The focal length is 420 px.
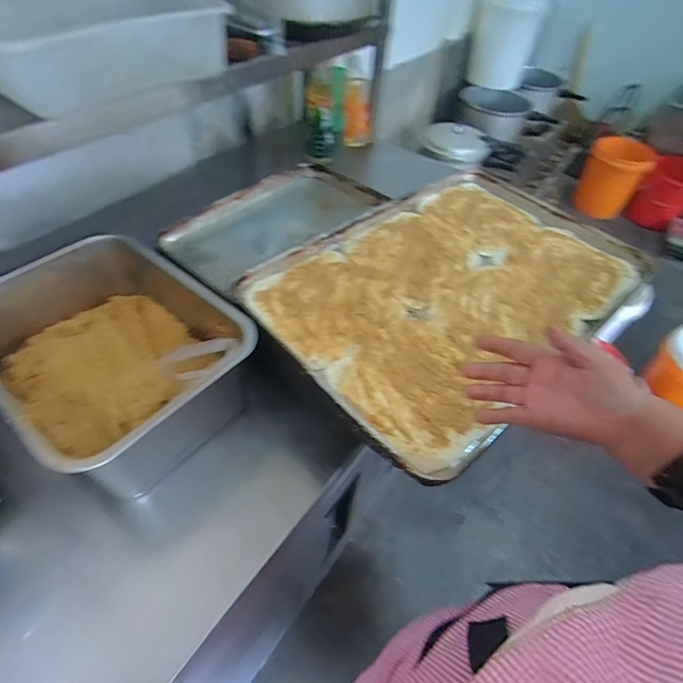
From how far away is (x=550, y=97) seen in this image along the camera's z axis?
2.246 metres

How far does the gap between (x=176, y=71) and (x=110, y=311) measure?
14.62 inches

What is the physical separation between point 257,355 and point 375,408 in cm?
23.1

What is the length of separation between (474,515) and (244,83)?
1405 mm

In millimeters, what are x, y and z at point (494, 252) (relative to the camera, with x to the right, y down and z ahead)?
(266, -155, 737)

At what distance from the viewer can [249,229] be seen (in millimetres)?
851

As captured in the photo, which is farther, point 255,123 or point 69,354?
point 255,123

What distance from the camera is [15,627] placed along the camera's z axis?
514 millimetres

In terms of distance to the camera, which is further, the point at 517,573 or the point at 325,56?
the point at 517,573

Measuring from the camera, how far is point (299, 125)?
131.7 cm

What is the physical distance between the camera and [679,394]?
4.600 feet

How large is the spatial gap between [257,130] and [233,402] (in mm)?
911

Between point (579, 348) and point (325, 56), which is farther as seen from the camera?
point (325, 56)

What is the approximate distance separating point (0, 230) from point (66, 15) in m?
0.457

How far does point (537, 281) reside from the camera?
2.263 feet

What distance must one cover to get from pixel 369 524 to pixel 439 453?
2.928ft

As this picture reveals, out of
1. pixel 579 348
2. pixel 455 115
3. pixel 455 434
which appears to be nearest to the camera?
pixel 579 348

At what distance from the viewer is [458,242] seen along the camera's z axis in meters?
0.742

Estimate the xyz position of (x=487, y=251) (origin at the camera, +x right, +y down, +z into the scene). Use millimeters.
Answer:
(254, -157, 739)

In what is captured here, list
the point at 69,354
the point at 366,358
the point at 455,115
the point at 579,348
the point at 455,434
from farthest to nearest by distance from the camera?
the point at 455,115 > the point at 69,354 > the point at 366,358 > the point at 455,434 > the point at 579,348

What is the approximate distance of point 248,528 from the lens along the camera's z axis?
2.177 feet

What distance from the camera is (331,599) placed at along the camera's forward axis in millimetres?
1125

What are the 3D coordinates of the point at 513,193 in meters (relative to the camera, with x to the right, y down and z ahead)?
(0.346, -0.297, 0.852)
